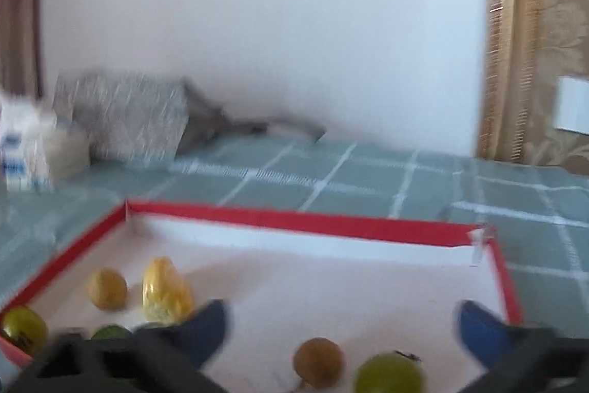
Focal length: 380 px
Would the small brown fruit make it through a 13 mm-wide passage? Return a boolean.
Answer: false
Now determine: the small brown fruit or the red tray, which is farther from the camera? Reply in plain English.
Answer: Out of the small brown fruit and the red tray, the one further from the camera is the red tray.
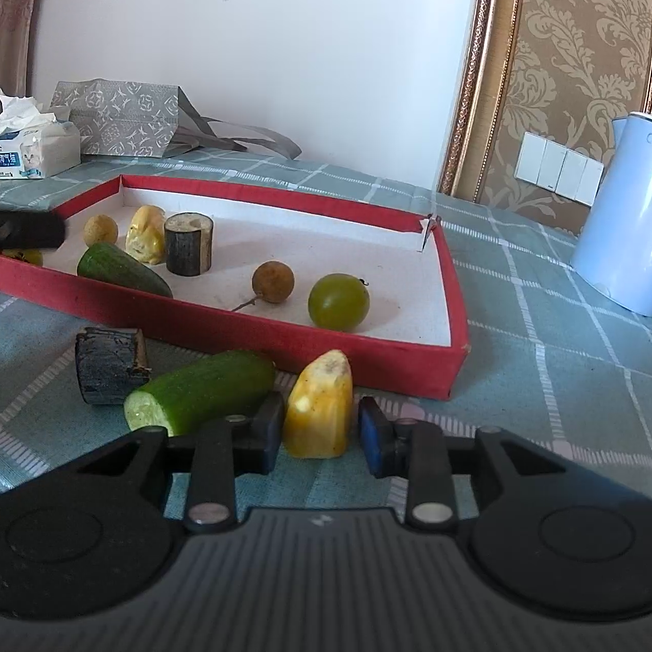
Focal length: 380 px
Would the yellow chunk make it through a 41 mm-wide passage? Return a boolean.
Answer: true
